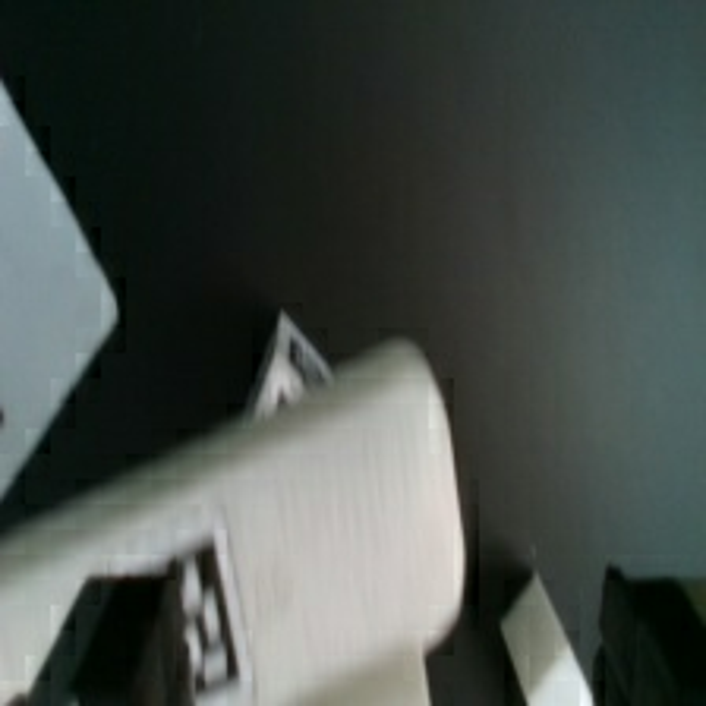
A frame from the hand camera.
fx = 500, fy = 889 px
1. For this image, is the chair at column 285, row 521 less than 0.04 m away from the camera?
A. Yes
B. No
B
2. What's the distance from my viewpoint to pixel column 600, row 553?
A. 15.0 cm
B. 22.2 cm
B
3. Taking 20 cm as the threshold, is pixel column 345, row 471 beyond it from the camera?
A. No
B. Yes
A
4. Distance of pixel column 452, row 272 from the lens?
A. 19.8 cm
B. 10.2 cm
A
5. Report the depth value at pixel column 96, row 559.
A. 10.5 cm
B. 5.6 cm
A
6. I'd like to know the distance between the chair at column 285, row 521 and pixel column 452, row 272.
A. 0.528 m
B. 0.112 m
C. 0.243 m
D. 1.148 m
B
